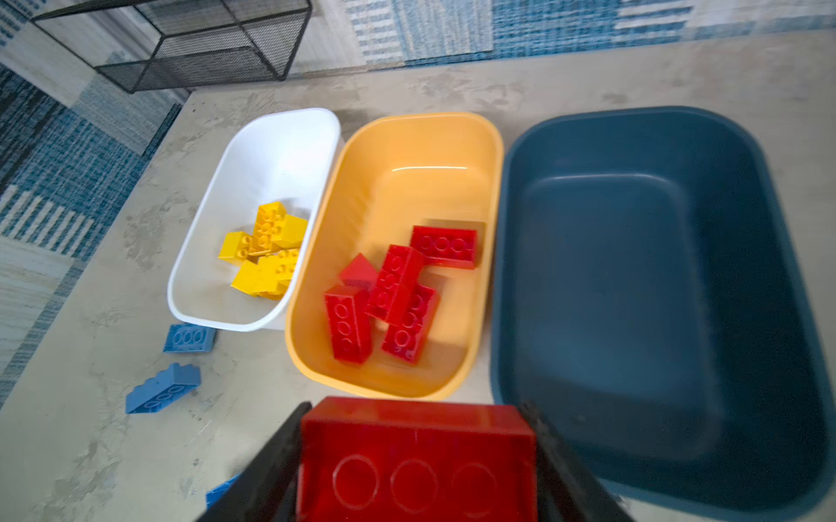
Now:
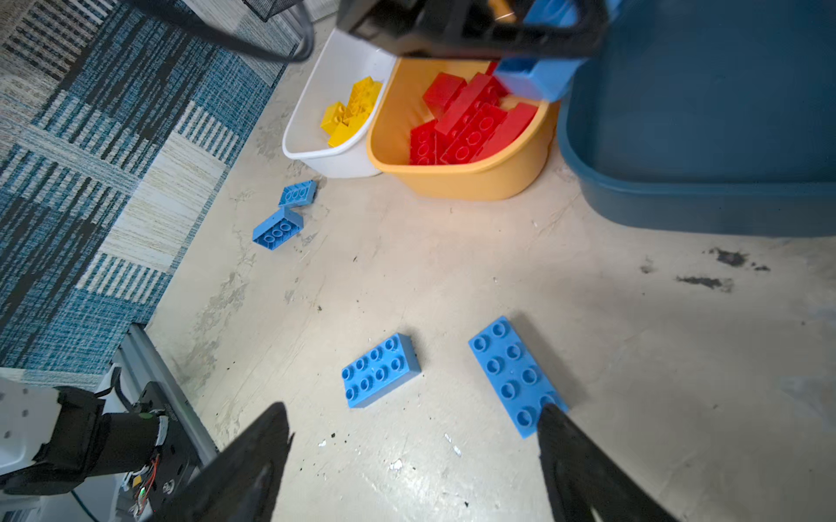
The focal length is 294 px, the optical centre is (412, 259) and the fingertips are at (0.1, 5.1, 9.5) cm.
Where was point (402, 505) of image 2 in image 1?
out of view
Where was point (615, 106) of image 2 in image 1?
[529, 306]
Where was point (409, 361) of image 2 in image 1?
out of view
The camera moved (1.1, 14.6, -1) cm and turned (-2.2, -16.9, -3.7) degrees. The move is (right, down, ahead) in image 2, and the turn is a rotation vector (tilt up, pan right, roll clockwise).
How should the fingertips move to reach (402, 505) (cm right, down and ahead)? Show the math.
Same point in image 1: out of view, so can't triangulate
Estimated depth ≈ 21.5 cm
Right of the camera ≈ -0.8 cm
Down from the camera ≈ 16.9 cm
Offset = (right, down, depth) - fingertips = (-0.8, 16.9, 21.5) - (0.1, 5.1, 9.5) = (-0.9, 11.8, 12.0) cm
Would closing now pinch that exact spot? no
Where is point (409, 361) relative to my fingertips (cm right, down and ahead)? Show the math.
Same point in image 1: out of view, so can't triangulate
Estimated depth ≈ 23.7 cm
Right of the camera ≈ -0.3 cm
Down from the camera ≈ 7.7 cm
Offset = (right, down, depth) - fingertips = (-0.3, 7.7, 23.7) - (0.1, 5.1, 9.5) = (-0.4, 2.6, 14.2) cm
Would closing now pinch that exact spot? no
